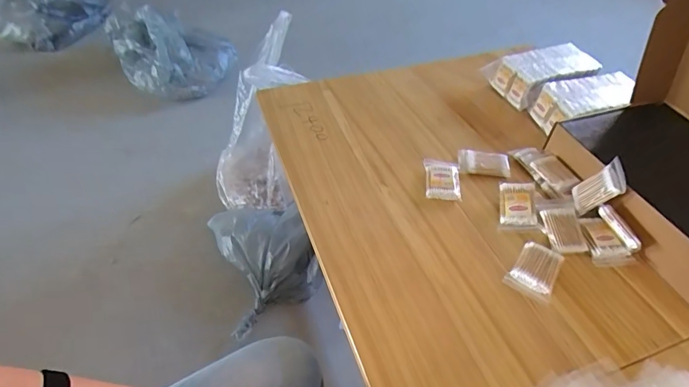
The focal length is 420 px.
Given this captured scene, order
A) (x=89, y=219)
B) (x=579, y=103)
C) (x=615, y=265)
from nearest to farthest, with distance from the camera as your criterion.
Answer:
(x=615, y=265)
(x=579, y=103)
(x=89, y=219)

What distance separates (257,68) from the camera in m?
0.917

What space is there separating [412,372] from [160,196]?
3.979 ft

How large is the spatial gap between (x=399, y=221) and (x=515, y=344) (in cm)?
24.6

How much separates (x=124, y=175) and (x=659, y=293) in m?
1.646

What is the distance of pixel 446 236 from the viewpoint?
0.664 metres

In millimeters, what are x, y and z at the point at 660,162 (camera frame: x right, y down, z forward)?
(513, -51, 673)

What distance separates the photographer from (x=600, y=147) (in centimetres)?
69.7

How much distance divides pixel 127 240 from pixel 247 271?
1.178 ft

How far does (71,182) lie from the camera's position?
1.538 meters

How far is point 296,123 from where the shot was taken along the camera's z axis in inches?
33.02

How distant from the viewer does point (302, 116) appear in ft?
2.802

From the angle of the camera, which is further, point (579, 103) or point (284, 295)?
point (284, 295)

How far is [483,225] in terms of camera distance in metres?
0.674

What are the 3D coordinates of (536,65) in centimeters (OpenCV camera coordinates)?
(42.0, -27.9, 90.6)

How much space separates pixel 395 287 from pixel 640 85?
57.6cm

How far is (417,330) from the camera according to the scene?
54.1 centimetres

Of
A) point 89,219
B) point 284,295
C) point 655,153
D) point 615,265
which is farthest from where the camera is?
point 89,219

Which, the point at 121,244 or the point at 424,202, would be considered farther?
the point at 121,244

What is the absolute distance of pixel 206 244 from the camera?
48.85 inches

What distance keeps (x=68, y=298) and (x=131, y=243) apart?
0.205 meters

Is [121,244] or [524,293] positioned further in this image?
[121,244]

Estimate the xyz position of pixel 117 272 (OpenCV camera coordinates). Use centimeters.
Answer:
(-61.7, 21.4, 112.5)
